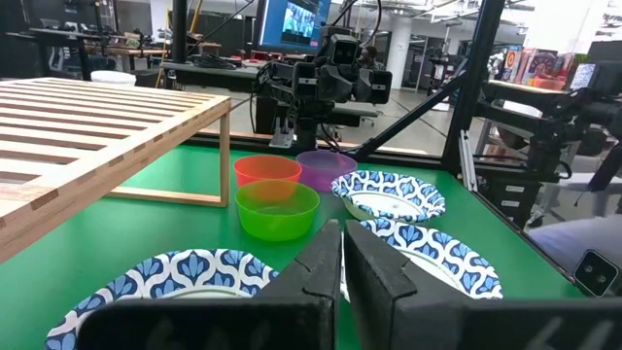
open gripper how much for the small green bowl @ (277, 202), in metres? Answer in a sentence. In reality, the small green bowl @ (277, 202) is 0.103 m wide.
For this image, determine the depth of the monitor @ (290, 18). In metres, please. Answer in a sentence. Looking through the camera, the monitor @ (290, 18) is about 1.093 m away.
Compute the norm of the vector from the monitor @ (290, 18) to the small green bowl @ (277, 202). In metres, please. Answer in a sentence. The real-world distance between the monitor @ (290, 18) and the small green bowl @ (277, 202) is approximately 0.838 m.
Let me know the depth of the small green bowl @ (277, 202). In metres, please. Answer in a sentence. Relative to the camera, the small green bowl @ (277, 202) sits at a depth of 0.501 m.
